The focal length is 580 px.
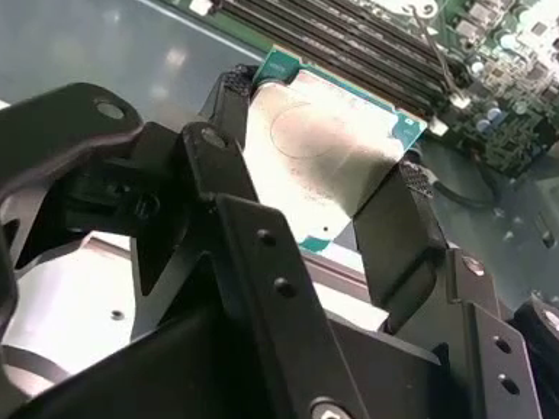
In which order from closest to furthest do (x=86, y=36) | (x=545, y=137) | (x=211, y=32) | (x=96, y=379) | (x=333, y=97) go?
(x=96, y=379)
(x=333, y=97)
(x=86, y=36)
(x=211, y=32)
(x=545, y=137)

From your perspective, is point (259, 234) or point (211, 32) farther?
point (211, 32)

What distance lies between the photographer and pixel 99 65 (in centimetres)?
22.9

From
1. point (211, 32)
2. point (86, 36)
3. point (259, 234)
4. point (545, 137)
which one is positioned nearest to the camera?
point (259, 234)

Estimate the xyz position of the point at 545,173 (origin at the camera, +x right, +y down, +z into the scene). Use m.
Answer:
(0.155, -0.021, 0.335)

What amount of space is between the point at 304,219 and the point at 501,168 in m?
0.235

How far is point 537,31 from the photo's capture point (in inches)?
11.91

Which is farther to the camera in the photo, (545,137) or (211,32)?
(545,137)

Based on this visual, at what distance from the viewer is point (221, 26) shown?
303mm

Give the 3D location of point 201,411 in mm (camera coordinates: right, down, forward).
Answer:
(-9, 24, 69)

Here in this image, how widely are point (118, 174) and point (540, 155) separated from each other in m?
0.300

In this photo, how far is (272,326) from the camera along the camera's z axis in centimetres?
7.3

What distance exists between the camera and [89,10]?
0.257 meters

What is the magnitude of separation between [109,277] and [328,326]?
373mm

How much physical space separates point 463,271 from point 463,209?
0.194 metres

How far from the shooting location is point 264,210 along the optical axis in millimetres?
95

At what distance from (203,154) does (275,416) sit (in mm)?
57

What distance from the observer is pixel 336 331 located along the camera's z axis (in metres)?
0.090

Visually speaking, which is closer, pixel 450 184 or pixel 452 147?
pixel 450 184

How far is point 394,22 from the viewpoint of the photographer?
0.302m

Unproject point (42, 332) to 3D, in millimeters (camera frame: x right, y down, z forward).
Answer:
(-168, 88, 411)

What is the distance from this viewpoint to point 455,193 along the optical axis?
30.6 cm

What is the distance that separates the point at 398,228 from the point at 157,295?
0.066 meters
